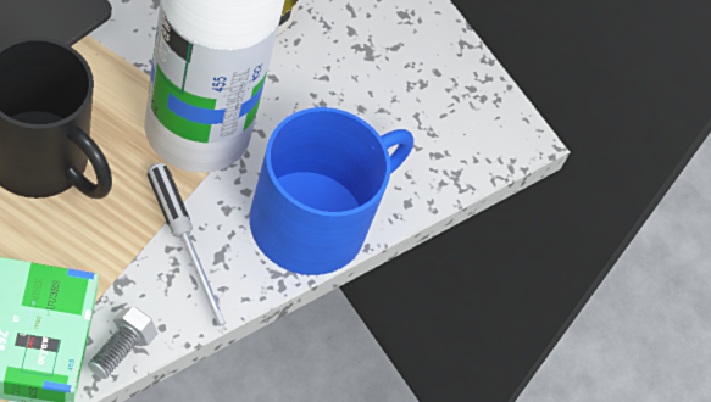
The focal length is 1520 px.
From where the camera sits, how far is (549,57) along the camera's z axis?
1.421 meters

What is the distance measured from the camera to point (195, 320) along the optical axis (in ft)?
3.320

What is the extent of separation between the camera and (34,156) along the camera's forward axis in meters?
0.986

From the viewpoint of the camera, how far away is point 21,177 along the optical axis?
1.010 metres

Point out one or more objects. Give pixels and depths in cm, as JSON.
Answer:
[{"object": "box", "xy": [26, 333], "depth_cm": 95.2}, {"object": "bolt", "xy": [123, 340], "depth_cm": 97.4}]

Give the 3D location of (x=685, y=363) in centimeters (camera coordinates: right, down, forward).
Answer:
(45.9, 22.6, 211.2)

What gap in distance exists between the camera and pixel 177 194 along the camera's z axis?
1038mm

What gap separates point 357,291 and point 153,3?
0.941 meters

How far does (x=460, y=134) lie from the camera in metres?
1.126

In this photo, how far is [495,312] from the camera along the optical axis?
172.3 centimetres

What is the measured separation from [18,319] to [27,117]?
0.552ft

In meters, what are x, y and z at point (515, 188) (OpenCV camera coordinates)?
(0.119, -0.010, 1.132)

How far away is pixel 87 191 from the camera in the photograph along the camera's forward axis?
1011 mm
